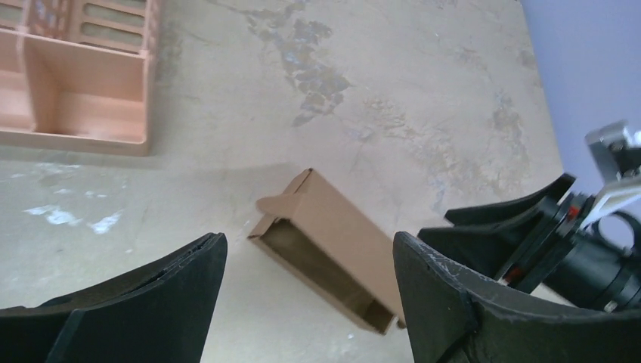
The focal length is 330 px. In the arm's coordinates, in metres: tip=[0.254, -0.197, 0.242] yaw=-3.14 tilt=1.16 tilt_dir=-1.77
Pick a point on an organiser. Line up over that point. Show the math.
Organiser: pixel (81, 124)
Spot straight below the gripper: (228, 261)
Offset right in the picture: about -0.154 m
Offset up in the picture: about 0.127 m
Picture right, in the arm's axes = (cos(yaw), sin(yaw)) = (cos(-3.14), sin(-3.14)) = (-1.000, -0.002)
Picture up, in the arm's axes = (-sin(yaw), cos(yaw)) = (0.002, -1.000)
Move = offset right * picture right + offset up * picture up = -0.154 * (-1.000, -0.002) + 0.127 * (0.002, -1.000) = (0.154, -0.127) m
New position = tip + move = (0.254, -0.197) + (0.154, -0.127) = (0.408, -0.324) m
Distance to move = sqrt(0.154^2 + (-0.127)^2) = 0.200 m
Lined up before the move (within 0.02 m)? 0.200 >= 0.02, so no
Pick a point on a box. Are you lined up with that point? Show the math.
Box: pixel (314, 234)
Spot straight below the gripper: (228, 261)
Offset right in the picture: about 0.060 m
Offset up in the picture: about 0.022 m
Picture right, in the arm's axes = (cos(yaw), sin(yaw)) = (cos(-3.14), sin(-3.14)) = (-1.000, -0.002)
Picture up, in the arm's axes = (-sin(yaw), cos(yaw)) = (0.002, -1.000)
Move = offset right * picture right + offset up * picture up = 0.060 * (-1.000, -0.002) + 0.022 * (0.002, -1.000) = (-0.060, -0.022) m
New position = tip + move = (0.254, -0.197) + (-0.060, -0.022) = (0.194, -0.219) m
Distance to move = sqrt((-0.060)^2 + (-0.022)^2) = 0.064 m
Lined up (within 0.02 m)? 0.064 >= 0.02, so no
